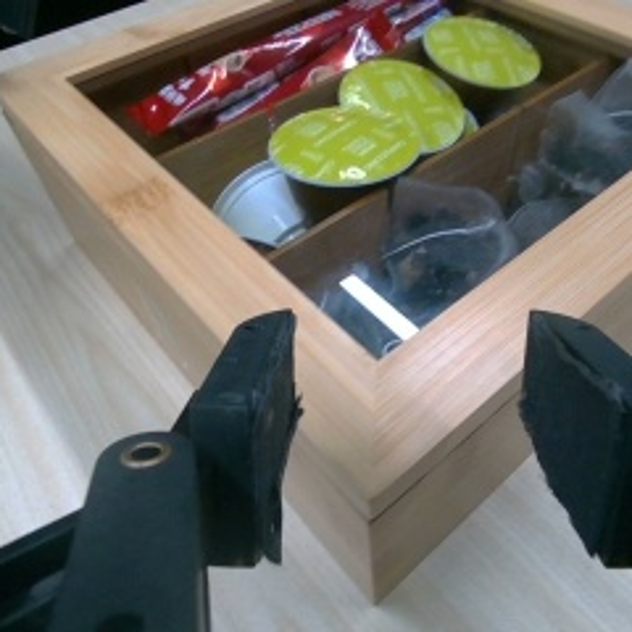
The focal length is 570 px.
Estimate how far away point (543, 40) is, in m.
0.262
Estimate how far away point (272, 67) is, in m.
0.246
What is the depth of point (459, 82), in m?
0.240
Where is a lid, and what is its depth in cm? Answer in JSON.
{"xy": [477, 51], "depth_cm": 24.8}
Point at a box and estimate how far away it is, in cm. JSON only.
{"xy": [412, 443], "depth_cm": 11.8}
